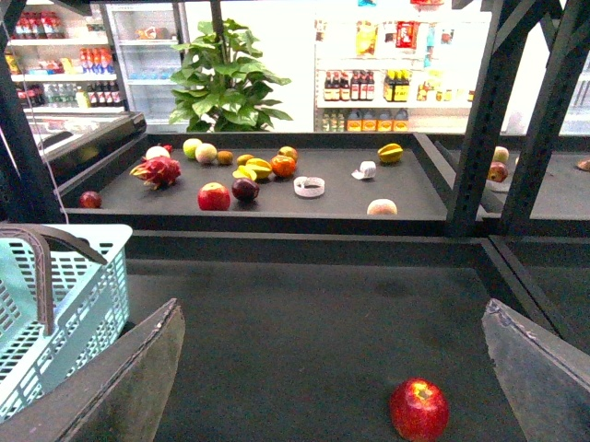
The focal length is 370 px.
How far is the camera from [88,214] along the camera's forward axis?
0.935m

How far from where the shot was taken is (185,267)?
857 mm

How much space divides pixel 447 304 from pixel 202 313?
48.6 cm

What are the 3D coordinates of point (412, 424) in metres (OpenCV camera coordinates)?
(0.151, 0.258, 0.470)

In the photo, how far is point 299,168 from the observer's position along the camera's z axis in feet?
4.628

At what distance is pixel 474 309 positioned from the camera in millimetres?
711

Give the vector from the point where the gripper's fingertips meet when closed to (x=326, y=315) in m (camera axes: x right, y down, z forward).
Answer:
(0.053, 0.152, 0.610)

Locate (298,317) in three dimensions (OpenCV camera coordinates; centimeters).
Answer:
(0.6, 17.7, 70.7)

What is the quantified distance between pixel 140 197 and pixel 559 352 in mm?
1273

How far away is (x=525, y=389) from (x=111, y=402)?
8.8 centimetres

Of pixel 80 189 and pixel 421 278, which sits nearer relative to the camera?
pixel 421 278

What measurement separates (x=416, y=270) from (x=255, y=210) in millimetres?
504

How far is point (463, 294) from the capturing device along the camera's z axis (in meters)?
0.752

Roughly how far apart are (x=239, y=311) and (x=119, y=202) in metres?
0.695

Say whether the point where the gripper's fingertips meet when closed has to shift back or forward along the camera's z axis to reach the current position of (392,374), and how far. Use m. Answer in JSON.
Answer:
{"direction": "forward", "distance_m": 0.486}

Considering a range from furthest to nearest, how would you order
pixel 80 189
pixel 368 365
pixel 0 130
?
pixel 80 189 → pixel 0 130 → pixel 368 365

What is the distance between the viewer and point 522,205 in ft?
2.690

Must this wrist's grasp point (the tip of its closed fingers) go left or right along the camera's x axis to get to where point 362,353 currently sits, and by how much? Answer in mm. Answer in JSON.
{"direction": "right", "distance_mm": 108}

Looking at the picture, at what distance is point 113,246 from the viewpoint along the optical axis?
0.602m

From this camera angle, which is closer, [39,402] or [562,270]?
[39,402]

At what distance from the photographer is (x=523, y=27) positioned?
0.579m

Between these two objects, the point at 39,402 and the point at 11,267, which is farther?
the point at 11,267

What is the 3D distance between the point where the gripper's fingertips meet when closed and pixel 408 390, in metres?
0.456

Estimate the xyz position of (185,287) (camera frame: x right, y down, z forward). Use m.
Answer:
(-0.237, 0.135, 0.793)

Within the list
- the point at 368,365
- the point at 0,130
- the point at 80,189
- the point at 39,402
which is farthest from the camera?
the point at 80,189

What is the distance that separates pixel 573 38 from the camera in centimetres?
64.3

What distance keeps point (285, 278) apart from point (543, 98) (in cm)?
63.6
